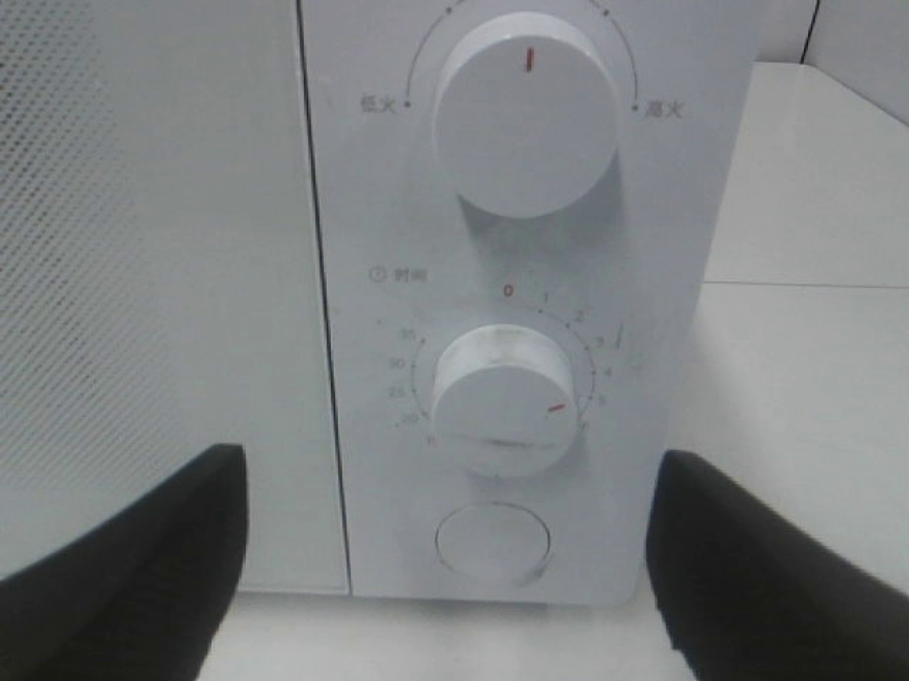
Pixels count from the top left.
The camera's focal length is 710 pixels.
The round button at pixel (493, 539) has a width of 3.6cm.
